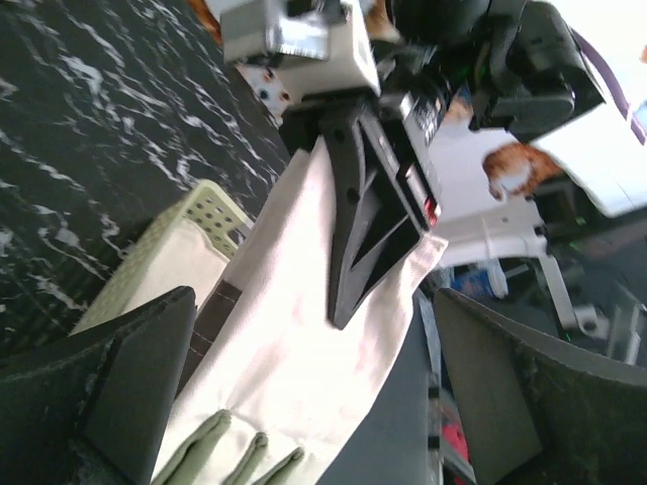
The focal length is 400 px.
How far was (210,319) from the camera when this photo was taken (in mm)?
219

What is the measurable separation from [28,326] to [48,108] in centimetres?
20.6

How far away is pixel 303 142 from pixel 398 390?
683 millimetres

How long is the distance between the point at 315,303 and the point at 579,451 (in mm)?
166

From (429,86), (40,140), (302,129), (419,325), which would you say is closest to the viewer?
(302,129)

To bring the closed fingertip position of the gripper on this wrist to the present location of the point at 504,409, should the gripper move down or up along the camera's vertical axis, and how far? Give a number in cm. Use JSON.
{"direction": "down", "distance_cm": 2.0}

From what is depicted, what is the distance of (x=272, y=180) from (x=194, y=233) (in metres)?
0.247

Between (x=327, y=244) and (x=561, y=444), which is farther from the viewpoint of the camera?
(x=327, y=244)

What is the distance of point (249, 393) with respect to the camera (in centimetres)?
20.9

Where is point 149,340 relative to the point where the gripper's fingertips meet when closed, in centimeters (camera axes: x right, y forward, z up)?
(-4.5, -4.0, -0.7)

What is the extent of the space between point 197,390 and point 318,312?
0.078 m

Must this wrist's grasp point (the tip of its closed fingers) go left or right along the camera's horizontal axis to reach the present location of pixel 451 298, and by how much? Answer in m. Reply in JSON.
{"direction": "right", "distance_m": 0.046}

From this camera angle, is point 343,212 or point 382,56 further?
point 382,56

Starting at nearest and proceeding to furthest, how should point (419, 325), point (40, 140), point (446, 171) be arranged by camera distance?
point (40, 140), point (446, 171), point (419, 325)

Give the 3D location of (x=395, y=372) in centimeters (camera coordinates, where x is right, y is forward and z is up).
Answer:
(16.2, 79.9, -25.5)

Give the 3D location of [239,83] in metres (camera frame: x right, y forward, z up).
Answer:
(-0.125, 0.642, 0.265)

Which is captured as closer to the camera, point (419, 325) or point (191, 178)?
point (191, 178)

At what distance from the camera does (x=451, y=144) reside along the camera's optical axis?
0.736 m

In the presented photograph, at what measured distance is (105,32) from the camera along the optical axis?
0.452 m

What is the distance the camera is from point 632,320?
0.584 meters

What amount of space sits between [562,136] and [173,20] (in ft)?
1.712

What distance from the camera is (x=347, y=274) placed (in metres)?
0.230

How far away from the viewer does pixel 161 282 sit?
1.223 ft

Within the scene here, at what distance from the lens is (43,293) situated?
0.324m

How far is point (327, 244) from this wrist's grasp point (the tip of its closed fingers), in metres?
0.078

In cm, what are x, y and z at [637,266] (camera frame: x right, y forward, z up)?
(58.3, 71.0, -3.7)

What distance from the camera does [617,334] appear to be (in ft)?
2.239
